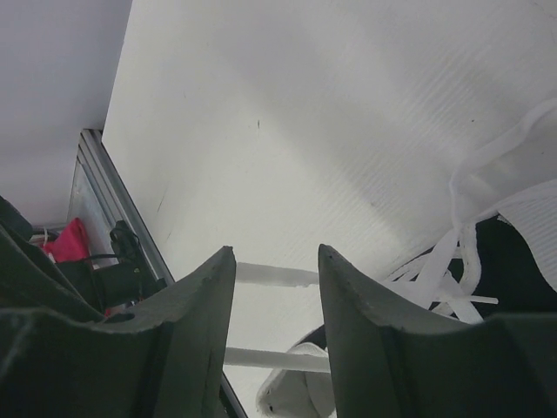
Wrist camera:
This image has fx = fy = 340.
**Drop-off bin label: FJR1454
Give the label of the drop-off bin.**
FJR1454

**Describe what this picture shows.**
A dark two-fingered gripper reaches over a pale tabletop with whitish strips and a pale item with a black opening on the right, while red and black things sit beyond the table's edge on the left.

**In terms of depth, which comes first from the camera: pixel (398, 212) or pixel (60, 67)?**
Pixel (398, 212).

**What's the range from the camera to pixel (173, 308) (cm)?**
8 cm.

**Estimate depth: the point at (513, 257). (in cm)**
18 cm.

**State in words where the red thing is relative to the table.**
The red thing is beyond the table's edge, next to some black items on the left.

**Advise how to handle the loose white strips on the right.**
Grip gently and avoid tangling them.

